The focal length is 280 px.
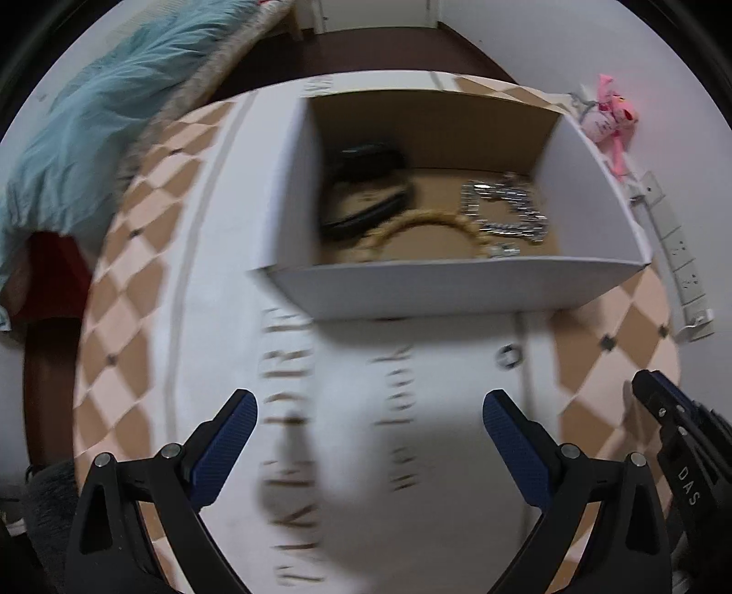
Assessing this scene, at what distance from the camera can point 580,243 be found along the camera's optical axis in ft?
0.46

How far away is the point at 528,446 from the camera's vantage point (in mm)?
69

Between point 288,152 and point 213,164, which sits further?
point 213,164

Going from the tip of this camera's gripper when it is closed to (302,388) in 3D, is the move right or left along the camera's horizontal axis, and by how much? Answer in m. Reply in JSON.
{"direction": "left", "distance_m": 0.036}

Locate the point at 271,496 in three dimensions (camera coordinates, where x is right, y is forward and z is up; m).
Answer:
(-0.055, 0.128, -0.106)

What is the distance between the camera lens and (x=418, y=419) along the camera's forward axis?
13.9 cm

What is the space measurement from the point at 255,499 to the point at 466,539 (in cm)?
12.5

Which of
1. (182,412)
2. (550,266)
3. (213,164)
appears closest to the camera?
(550,266)

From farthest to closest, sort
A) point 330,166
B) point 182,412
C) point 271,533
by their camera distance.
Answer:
point 330,166 → point 182,412 → point 271,533

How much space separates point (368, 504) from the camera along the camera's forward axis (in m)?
0.12

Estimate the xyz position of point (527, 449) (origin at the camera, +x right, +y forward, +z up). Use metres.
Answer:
(0.049, 0.069, -0.043)

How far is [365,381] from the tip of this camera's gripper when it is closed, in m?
0.02

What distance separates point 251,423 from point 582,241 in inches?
8.22

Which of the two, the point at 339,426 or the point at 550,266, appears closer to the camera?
the point at 550,266

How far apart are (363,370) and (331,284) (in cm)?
6.1

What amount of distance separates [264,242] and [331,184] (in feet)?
0.33

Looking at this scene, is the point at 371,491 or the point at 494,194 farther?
the point at 494,194

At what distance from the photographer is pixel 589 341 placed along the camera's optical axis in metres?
0.14

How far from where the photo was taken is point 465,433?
135mm

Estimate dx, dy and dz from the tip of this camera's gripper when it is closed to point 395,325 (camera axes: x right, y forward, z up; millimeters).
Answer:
(15, 25, 26)

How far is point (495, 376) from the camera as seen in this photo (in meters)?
0.14

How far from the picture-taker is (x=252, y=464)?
13.4cm

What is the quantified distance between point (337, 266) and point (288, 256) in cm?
3.4

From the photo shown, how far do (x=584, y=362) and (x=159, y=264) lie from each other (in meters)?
0.32

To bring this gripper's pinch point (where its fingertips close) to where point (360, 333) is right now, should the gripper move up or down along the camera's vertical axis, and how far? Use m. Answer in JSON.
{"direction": "up", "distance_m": 0.022}

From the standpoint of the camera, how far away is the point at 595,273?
96 millimetres

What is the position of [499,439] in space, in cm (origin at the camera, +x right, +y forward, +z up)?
(4.9, 9.0, -4.9)
